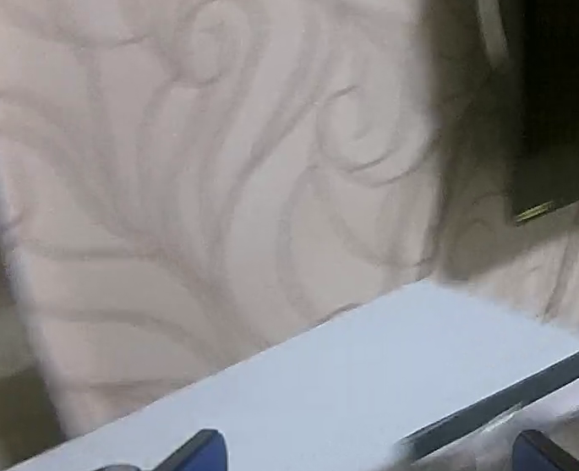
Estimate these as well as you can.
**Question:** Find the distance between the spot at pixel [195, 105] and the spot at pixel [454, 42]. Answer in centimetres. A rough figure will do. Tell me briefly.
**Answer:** Around 29 cm.

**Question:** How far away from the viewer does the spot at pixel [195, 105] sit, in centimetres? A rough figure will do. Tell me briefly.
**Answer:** Roughly 49 cm from the viewpoint.

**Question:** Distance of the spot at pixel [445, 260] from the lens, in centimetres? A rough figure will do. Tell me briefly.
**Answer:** Maybe 68 cm.

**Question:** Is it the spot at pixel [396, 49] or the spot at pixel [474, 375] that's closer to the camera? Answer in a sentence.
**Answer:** The spot at pixel [474, 375] is closer.

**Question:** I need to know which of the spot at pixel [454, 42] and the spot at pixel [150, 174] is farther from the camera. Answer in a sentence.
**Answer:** The more distant is the spot at pixel [454, 42].

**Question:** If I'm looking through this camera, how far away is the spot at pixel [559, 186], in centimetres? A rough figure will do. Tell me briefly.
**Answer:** Close to 62 cm.

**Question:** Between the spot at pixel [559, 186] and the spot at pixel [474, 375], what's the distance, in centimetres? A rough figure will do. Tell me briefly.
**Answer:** Around 34 cm.

